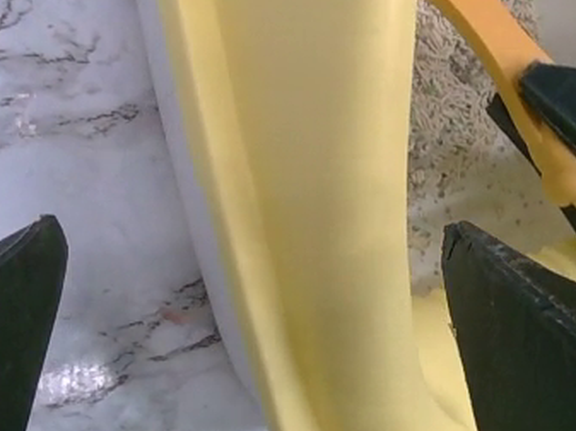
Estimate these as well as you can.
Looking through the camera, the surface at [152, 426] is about 262 millimetres away.
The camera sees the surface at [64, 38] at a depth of 242 millimetres.
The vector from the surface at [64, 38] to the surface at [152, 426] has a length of 150 millimetres.
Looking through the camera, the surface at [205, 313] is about 274 millimetres away.
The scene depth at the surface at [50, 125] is 240 millimetres.
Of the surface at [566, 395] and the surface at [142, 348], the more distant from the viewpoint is the surface at [142, 348].
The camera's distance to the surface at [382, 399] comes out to 190 millimetres.
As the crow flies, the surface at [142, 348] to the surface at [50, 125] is 90 millimetres.
